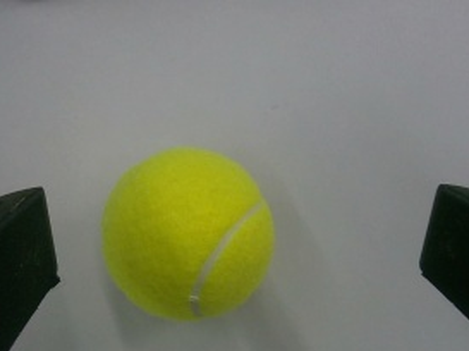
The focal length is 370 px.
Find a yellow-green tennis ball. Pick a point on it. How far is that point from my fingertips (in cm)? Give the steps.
Where the fingertips would meet: at (240, 228), depth ≈ 11.2 cm
Yellow-green tennis ball: at (188, 217), depth ≈ 11.9 cm
Ahead = object depth - fingertip depth = 11.9 - 11.2 = 0.7 cm
Right of the fingertips ≈ -1.6 cm
Down from the fingertips ≈ -0.3 cm
Distance = √(ahead² + right² + down²) = √(0.7² + (-1.6)² + (-0.3)²) = 1.8 cm
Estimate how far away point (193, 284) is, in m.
0.120
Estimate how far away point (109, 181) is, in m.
0.191
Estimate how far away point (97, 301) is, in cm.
17.0
